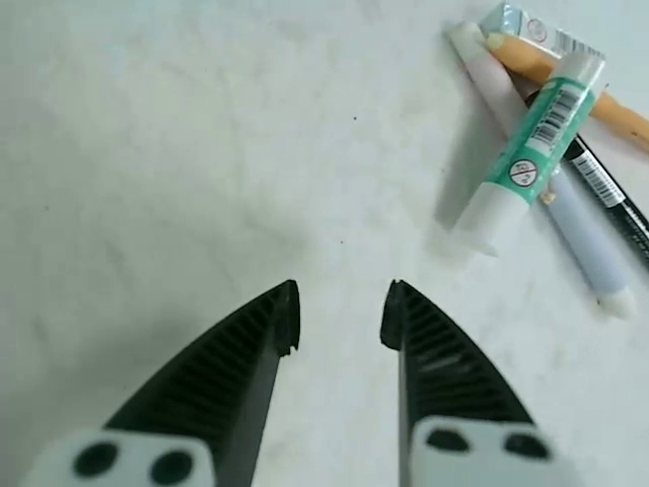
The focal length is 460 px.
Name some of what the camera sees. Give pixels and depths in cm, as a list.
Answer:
- glue stick (532, 153): 16.8 cm

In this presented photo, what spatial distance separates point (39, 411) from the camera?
12.4 cm

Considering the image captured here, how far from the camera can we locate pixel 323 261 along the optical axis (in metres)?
0.159

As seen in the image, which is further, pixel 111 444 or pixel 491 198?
pixel 491 198

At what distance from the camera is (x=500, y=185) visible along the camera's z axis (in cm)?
16.7

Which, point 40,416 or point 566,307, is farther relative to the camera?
point 566,307

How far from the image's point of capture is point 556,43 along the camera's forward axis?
0.189m

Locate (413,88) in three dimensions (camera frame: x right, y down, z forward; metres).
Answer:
(0.032, -0.063, 0.185)

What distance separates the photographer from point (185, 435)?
80 mm

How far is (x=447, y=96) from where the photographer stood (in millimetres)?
191

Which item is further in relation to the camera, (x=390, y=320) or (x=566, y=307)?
(x=566, y=307)

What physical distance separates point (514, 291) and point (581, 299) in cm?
3.5

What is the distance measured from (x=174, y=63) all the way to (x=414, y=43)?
0.096 metres

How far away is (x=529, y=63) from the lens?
184 mm

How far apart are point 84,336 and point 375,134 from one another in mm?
119

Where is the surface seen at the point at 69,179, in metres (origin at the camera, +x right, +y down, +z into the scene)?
(-0.079, -0.019, 0.136)

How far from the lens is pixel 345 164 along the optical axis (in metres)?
0.169

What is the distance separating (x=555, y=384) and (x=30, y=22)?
0.226 meters
